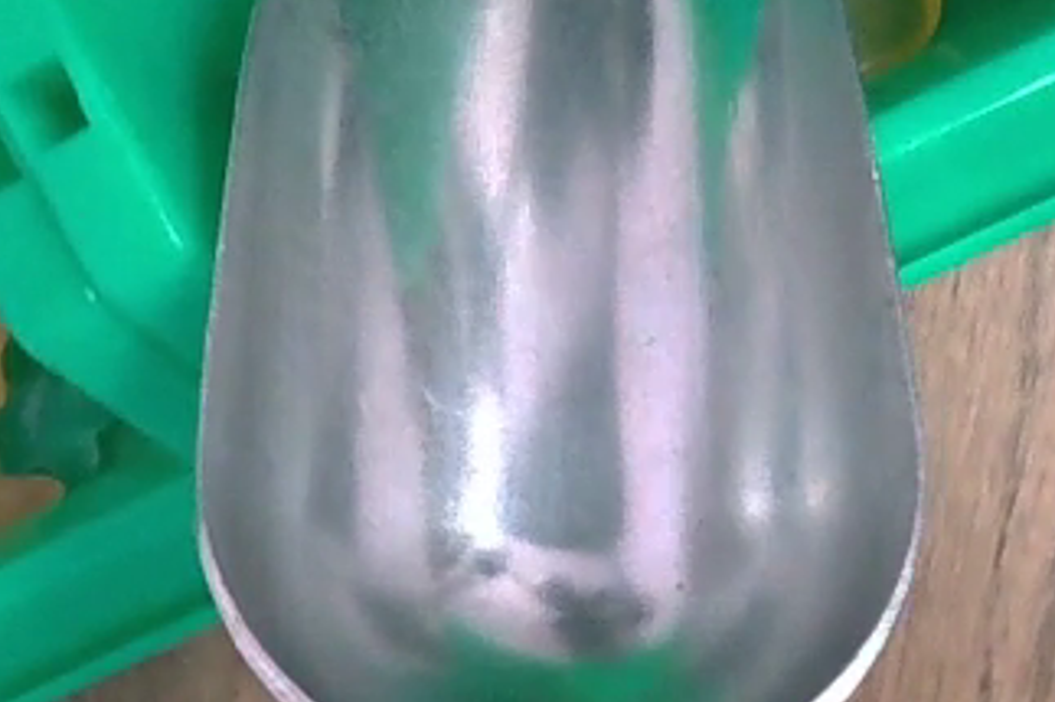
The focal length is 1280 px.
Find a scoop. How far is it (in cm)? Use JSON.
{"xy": [560, 419], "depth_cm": 10.7}
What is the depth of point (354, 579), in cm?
10.3
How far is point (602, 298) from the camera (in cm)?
11.0
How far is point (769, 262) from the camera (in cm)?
11.0
